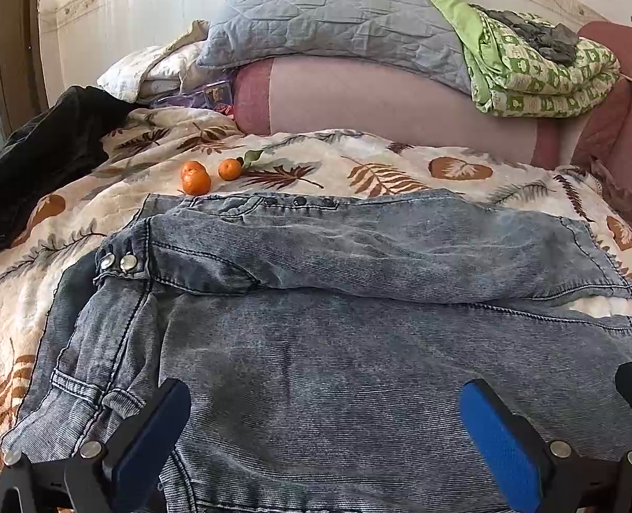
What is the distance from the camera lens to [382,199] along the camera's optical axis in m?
0.363

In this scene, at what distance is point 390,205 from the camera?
359 millimetres

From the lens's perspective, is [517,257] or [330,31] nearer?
[517,257]

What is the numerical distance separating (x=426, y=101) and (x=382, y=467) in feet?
2.177

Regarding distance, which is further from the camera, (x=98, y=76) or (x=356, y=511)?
(x=98, y=76)

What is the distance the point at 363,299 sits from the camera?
24.9 cm

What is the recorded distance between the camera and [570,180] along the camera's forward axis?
55.8 centimetres

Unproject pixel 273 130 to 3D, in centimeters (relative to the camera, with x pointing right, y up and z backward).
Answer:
(-9.2, 27.7, -65.5)

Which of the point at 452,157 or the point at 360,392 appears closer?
the point at 360,392

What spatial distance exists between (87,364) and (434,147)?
677mm

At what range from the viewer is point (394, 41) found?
20.90 inches

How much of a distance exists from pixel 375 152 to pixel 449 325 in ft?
1.254

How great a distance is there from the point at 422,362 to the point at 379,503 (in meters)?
0.099

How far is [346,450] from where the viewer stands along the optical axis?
14.9 centimetres

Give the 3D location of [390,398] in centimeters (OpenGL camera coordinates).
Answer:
(4.4, -8.3, -17.1)

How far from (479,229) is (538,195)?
9.80 inches

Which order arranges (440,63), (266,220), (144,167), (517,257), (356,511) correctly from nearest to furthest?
(356,511) < (517,257) < (266,220) < (144,167) < (440,63)

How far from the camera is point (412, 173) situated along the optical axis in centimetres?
46.0

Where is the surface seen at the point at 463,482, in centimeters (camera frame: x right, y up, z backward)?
(8.1, -12.1, -12.6)

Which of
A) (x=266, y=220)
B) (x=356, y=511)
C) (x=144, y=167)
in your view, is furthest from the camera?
(x=144, y=167)

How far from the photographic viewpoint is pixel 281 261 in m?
0.229

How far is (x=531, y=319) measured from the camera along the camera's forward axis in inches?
9.16

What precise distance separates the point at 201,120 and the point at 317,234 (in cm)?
52.1
